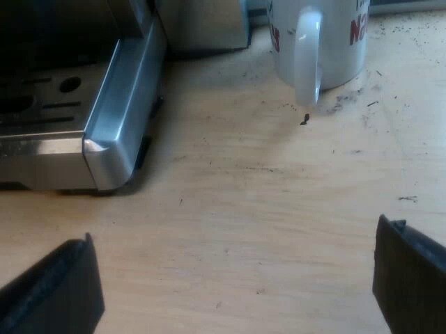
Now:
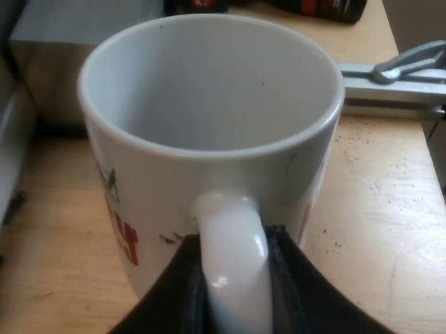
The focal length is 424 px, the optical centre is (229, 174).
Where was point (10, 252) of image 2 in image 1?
[157, 134]
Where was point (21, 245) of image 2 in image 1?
[163, 130]
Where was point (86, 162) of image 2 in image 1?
[201, 75]
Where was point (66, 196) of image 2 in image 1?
[190, 98]
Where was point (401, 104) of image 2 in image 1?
out of view
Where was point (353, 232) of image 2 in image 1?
[420, 97]
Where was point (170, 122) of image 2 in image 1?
out of view
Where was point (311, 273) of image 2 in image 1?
on the gripper
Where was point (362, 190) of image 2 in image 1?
[430, 66]
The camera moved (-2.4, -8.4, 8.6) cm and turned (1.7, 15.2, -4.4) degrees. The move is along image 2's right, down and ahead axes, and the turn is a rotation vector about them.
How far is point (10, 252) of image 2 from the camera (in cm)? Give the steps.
Same point in image 1: (157, 134)
Lens distortion: small
With the camera's turn undone = (157, 134) rotated by (-1.7, -15.2, 4.4) degrees = (36, 133)
Parallax in y = 133 − 252 = -119 px
Pixels from centre = 133 − 174 = -41 px
Depth = (focal length × move down − pixels from centre × move ahead) / parallax = (424 × (-8.4) − (-41) × 8.6) / (-119) = (-3561.6 − (-352.6)) / (-119) = -3209 / (-119) = 27.0 cm
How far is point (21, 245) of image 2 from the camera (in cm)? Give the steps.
Same point in image 1: (163, 130)
Lens distortion: small
With the camera's turn undone = (163, 130) rotated by (-1.7, -15.2, 4.4) degrees = (44, 130)
Parallax in y = 130 − 245 = -115 px
Pixels from centre = 130 − 174 = -44 px
Depth = (focal length × move down − pixels from centre × move ahead) / parallax = (424 × (-8.4) − (-44) × 8.6) / (-115) = (-3561.6 − (-378.4)) / (-115) = -3183.2 / (-115) = 27.7 cm
